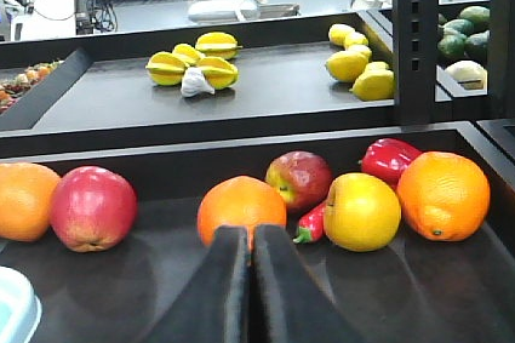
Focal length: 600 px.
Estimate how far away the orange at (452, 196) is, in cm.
60.0
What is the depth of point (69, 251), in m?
0.704
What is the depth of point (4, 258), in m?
0.702
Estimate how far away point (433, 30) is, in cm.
77.1
